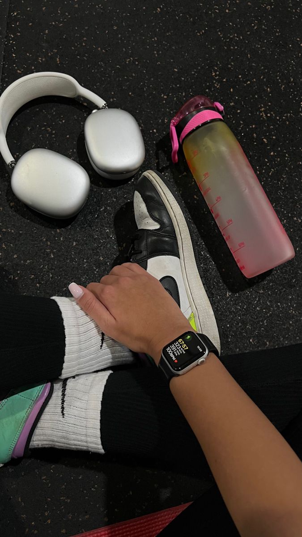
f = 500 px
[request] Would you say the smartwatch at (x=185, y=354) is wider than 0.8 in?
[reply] yes
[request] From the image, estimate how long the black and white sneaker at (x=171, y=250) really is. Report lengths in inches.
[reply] 10.5 in
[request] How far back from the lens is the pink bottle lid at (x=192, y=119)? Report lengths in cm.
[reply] 68.9 cm
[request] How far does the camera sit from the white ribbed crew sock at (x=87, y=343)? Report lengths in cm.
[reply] 59.1 cm
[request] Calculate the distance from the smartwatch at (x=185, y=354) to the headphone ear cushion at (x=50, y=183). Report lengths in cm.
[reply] 29.4 cm
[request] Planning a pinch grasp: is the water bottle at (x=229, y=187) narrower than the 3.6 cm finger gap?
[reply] no
